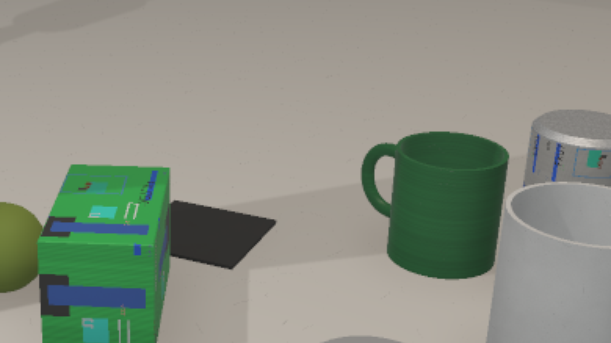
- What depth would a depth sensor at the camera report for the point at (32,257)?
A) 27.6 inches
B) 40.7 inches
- A) 27.6 inches
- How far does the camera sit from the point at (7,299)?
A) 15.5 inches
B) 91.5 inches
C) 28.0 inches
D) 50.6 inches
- C) 28.0 inches
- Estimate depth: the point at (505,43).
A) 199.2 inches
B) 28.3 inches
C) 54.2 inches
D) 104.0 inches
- C) 54.2 inches
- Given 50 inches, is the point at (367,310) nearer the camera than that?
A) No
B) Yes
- B) Yes
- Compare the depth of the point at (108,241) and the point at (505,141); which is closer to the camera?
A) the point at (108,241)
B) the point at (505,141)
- A) the point at (108,241)
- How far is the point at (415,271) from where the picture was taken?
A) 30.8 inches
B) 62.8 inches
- A) 30.8 inches
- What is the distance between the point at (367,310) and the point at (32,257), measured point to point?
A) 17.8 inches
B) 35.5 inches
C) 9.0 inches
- C) 9.0 inches
